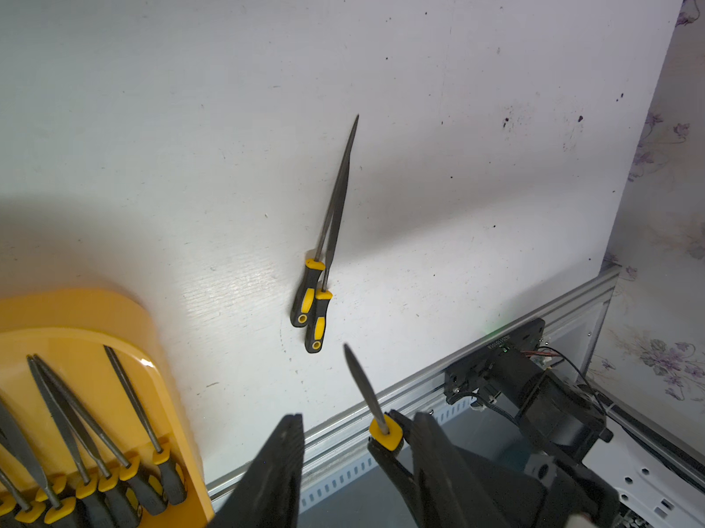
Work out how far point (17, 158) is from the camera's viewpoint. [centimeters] 16.6 centimeters
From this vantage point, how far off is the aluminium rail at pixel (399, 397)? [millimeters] 406 millimeters
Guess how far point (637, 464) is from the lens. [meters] 0.317 meters
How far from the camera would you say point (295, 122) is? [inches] 8.6 inches
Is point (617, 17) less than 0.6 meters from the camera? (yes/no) yes
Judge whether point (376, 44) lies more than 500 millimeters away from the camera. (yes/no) no
